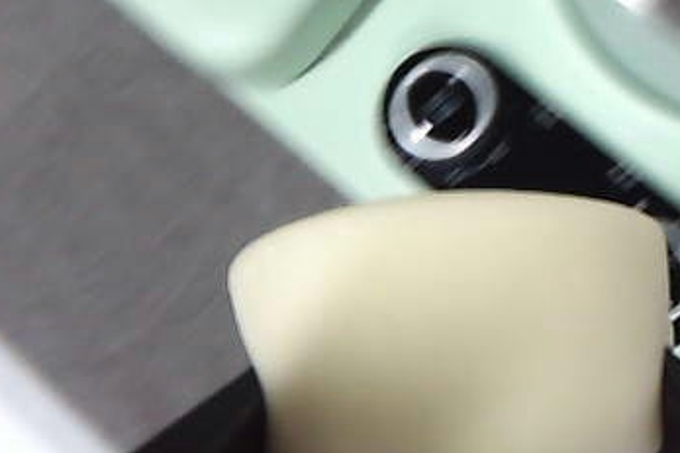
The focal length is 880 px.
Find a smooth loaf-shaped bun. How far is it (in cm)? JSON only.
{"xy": [455, 348], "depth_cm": 9.5}
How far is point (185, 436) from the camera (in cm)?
9.6
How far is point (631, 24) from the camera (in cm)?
23.4
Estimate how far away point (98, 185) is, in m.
0.38
